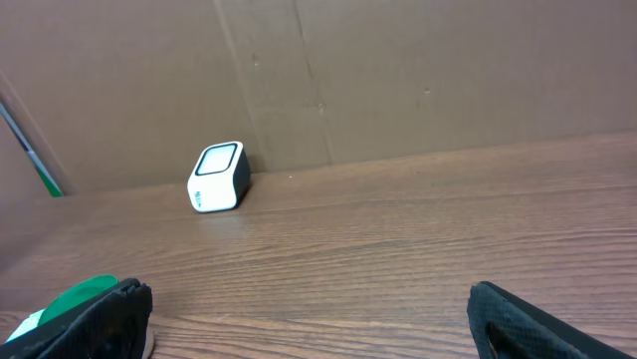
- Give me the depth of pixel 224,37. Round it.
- It's about 24 inches away.
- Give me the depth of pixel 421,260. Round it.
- It's about 14 inches away.
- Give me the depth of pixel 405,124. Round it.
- It's about 23 inches away.
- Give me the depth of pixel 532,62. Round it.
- It's about 20 inches away.
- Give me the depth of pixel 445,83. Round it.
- It's about 21 inches away.
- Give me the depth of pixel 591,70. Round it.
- It's about 19 inches away.
